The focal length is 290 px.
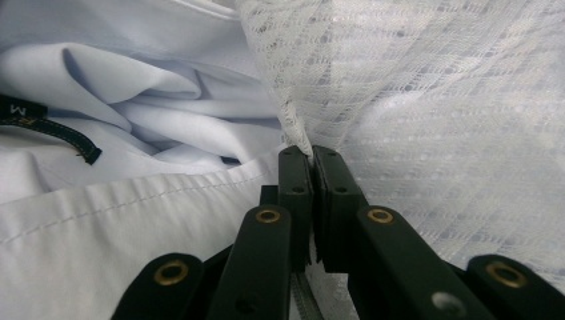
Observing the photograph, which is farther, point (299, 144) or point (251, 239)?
point (299, 144)

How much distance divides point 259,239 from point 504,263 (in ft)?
0.162

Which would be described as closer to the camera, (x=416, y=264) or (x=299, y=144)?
(x=416, y=264)

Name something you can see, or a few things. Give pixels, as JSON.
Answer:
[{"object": "shirt", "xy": [132, 214]}, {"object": "dark label", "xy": [47, 120]}]

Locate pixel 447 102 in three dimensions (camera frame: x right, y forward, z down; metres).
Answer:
(0.098, 0.171, -0.034)

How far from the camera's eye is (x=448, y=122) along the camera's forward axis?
0.559ft

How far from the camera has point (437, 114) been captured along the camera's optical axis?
17.1cm

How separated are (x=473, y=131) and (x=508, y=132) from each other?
0.022 m

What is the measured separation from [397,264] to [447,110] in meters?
0.148

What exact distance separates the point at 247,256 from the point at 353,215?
0.031m

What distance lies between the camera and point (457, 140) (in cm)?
17.0

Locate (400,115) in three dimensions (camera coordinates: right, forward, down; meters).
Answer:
(0.070, 0.171, -0.026)

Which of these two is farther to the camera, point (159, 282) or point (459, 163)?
point (459, 163)

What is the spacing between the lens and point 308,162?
0.098 m

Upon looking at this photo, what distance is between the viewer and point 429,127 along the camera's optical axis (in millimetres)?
170

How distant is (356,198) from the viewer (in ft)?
0.243

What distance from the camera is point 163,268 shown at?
5.6 centimetres

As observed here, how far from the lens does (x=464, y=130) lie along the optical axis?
6.72 inches
